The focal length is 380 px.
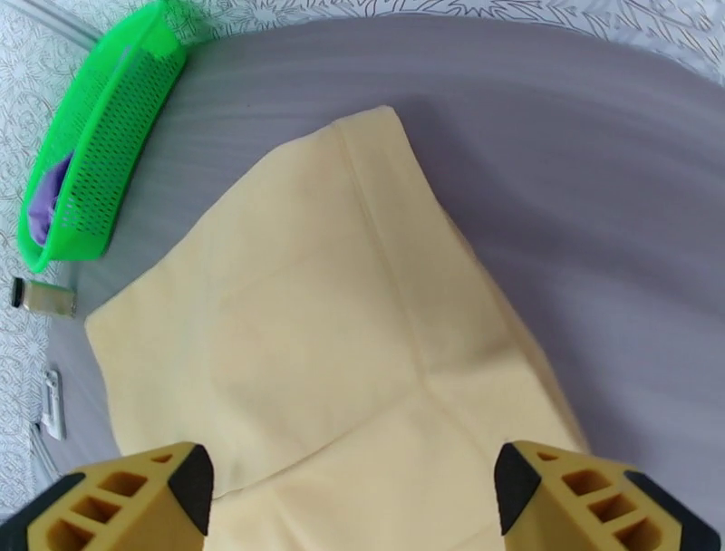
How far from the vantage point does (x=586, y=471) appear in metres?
0.068

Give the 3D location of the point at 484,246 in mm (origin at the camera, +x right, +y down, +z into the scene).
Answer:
(71, -19, 213)

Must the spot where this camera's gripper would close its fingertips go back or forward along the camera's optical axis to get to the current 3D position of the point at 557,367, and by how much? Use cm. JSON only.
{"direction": "forward", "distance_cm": 9.3}

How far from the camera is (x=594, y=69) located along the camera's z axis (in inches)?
7.72

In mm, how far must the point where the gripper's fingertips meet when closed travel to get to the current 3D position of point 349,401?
132

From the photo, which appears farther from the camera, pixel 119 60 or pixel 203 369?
pixel 119 60

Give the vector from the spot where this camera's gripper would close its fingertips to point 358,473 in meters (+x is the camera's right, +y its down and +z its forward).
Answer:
(-0.004, 0.067, 0.119)

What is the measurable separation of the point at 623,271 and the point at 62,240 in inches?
19.33

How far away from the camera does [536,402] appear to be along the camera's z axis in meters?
0.177

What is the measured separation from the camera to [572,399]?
0.578 feet

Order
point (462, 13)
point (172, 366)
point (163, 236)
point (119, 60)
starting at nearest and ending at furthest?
point (462, 13) < point (172, 366) < point (163, 236) < point (119, 60)

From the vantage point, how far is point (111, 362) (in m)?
0.348

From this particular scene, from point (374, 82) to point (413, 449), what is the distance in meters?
0.259

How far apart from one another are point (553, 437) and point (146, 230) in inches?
15.82

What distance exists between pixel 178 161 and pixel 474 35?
309mm

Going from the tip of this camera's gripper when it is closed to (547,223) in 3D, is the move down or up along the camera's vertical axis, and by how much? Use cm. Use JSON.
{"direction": "up", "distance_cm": 8.1}

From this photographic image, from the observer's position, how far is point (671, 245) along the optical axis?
0.163 m

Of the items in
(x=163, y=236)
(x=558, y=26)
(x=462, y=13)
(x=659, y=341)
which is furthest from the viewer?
(x=163, y=236)

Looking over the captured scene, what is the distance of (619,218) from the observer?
18.0 cm

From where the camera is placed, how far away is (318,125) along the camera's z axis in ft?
0.921

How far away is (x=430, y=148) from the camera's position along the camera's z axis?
0.781 feet

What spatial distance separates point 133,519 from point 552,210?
0.231 metres

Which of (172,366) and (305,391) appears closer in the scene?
(305,391)

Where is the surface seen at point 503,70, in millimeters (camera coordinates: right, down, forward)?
(101, -148, 225)

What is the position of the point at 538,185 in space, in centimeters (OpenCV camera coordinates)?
(10.6, -5.6, 20.5)

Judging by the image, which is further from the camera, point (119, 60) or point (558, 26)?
point (119, 60)

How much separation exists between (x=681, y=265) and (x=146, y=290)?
43.6cm
